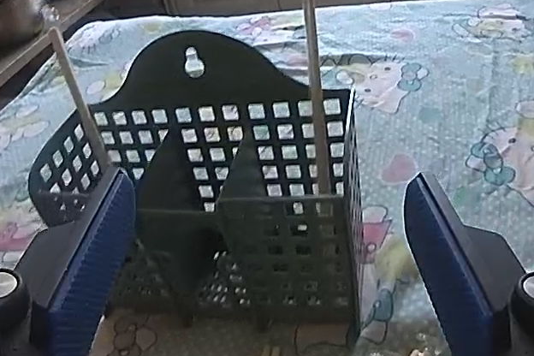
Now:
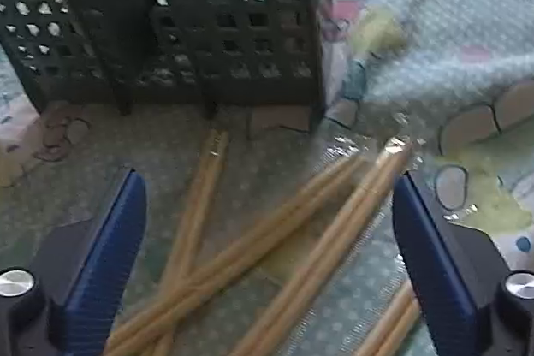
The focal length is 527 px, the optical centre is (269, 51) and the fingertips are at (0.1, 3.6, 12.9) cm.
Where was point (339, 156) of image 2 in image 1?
out of view
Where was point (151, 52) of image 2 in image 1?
[206, 270]
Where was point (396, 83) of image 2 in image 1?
[418, 304]
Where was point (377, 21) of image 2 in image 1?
[401, 248]
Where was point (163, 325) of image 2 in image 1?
out of view
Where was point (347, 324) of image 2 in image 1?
out of view
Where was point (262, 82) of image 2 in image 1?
[307, 308]
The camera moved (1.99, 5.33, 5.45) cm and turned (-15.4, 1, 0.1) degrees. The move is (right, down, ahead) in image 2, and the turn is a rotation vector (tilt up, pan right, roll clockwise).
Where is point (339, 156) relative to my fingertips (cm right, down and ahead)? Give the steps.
In image 1: out of view, so can't triangulate
Depth ≈ 22.2 cm
Right of the camera = (x - centre x) · depth / focal length = (339 - 269) · 22.2 / 527 = 2.9 cm
Down from the camera = (y - centre y) · depth / focal length = (156 - 51) · 22.2 / 527 = 4.4 cm
From the fingertips = (right, down, depth) - fingertips = (2.9, 4.4, 22.2) - (0.1, 3.6, 12.9) = (2.8, 0.8, 9.3) cm
Between the fingers? no
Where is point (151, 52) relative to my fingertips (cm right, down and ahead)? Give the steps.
In image 1: (206, 270)
Lens distortion: too large to triangulate
Depth ≈ 25.6 cm
Right of the camera ≈ -5.9 cm
Down from the camera ≈ 0.0 cm
From the fingertips = (right, down, depth) - fingertips = (-5.9, 0.0, 25.6) - (0.1, 3.6, 12.9) = (-6.0, -3.6, 12.7) cm
Between the fingers? no
